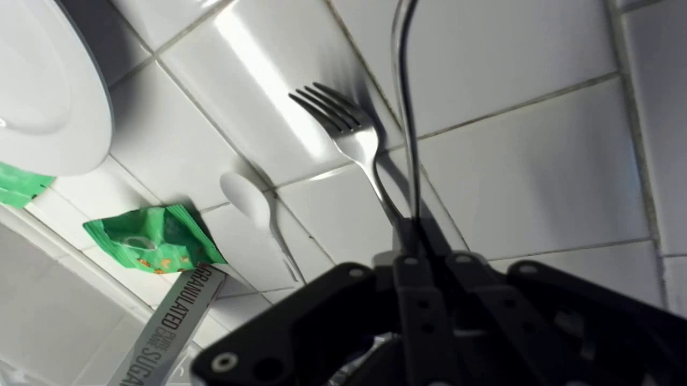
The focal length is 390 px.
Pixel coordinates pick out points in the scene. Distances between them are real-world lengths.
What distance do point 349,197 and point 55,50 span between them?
0.193 meters

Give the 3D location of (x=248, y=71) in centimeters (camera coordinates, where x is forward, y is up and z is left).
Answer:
(21.9, 6.9, 5.4)

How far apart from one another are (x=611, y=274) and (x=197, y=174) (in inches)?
11.40

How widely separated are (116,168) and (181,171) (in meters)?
0.063

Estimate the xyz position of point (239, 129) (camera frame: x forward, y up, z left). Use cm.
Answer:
(25.1, 4.2, 6.8)

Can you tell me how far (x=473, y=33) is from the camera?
0.173 meters

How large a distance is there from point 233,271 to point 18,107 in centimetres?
21.0

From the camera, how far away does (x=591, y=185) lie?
20.9cm

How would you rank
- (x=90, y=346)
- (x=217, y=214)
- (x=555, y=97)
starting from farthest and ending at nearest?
(x=90, y=346) > (x=217, y=214) > (x=555, y=97)

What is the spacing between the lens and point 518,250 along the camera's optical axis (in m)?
0.256

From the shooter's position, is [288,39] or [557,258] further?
[557,258]

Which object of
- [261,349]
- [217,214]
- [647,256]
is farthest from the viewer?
[217,214]

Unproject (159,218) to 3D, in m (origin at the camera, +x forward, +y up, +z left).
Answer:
(0.319, -0.018, 0.151)

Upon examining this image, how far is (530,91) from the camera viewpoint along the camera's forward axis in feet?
0.602

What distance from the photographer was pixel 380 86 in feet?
0.666

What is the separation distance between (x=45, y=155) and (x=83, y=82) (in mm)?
99

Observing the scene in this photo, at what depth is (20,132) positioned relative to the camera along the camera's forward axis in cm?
28.6

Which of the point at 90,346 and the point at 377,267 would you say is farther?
the point at 90,346

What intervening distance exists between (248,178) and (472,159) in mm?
153

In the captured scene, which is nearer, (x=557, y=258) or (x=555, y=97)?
(x=555, y=97)

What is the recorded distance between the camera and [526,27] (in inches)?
6.53

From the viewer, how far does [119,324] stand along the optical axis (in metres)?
0.523

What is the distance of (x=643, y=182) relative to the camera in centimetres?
19.9
